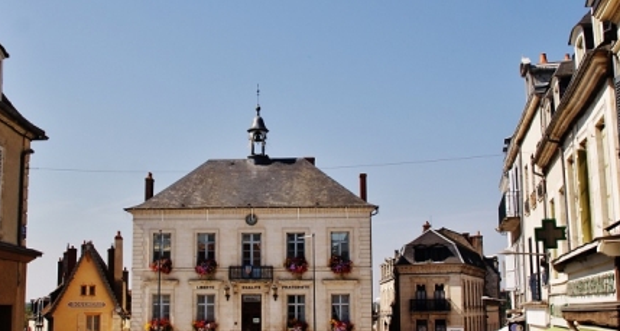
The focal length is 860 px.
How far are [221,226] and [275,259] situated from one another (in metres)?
3.54

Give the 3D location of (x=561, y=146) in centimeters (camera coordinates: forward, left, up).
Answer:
(2055, -588, 45)

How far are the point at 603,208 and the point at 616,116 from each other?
8.04 ft

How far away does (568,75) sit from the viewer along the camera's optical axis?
20589mm

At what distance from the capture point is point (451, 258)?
6123cm

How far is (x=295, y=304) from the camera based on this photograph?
48199 mm

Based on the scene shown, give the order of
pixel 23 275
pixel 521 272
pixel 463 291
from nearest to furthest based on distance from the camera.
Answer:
pixel 23 275 → pixel 521 272 → pixel 463 291

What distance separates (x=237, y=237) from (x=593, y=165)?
3372cm

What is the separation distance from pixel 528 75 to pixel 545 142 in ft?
25.1

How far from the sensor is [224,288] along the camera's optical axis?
48111 mm

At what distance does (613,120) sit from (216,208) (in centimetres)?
3606

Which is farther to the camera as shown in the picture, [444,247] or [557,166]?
[444,247]

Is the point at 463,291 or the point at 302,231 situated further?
the point at 463,291

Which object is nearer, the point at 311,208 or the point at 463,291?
the point at 311,208

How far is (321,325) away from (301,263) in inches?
139

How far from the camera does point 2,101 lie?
18312mm

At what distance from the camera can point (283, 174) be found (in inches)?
2028

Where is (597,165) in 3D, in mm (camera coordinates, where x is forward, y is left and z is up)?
(16264, -5304, 5)

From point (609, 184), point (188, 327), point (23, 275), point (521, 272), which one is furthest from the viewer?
point (188, 327)

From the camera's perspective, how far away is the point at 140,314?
47806mm

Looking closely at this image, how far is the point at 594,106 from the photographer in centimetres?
1624

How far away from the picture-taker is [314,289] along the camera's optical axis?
48.1m

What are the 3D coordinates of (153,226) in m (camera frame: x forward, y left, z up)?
(48.63, 8.83, -3.43)
